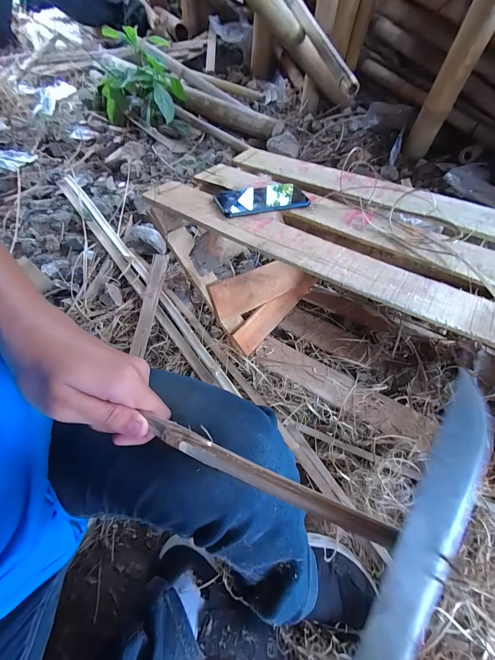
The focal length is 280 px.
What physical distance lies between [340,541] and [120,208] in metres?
1.105

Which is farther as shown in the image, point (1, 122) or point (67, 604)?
point (1, 122)

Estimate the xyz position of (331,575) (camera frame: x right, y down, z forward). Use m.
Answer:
(0.142, 0.411, 0.438)

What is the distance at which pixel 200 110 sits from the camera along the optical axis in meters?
1.200

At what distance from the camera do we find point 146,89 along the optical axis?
1.218m

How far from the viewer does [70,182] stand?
1000 mm

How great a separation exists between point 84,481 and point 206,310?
540mm

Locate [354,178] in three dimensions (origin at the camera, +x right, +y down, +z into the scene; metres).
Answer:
(0.213, -0.296, 0.553)

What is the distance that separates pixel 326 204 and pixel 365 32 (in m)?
1.176

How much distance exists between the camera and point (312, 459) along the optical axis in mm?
562

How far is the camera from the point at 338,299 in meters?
0.758

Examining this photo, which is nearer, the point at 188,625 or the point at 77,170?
the point at 188,625

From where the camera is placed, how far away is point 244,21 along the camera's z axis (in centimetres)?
153.3

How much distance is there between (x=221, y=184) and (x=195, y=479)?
1.709 feet

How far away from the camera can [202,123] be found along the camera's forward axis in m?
1.165

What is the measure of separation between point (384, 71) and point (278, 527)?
1565mm

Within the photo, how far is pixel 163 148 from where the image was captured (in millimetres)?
1126

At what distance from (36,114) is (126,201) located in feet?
2.666

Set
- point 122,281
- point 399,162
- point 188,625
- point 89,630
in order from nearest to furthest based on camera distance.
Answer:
point 188,625 < point 89,630 < point 122,281 < point 399,162

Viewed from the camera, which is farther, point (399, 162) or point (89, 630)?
point (399, 162)

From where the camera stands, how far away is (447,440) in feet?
0.463

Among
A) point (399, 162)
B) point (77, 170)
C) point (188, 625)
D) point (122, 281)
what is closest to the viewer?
point (188, 625)

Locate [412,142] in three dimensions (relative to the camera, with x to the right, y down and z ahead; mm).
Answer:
(623, -696, 1043)
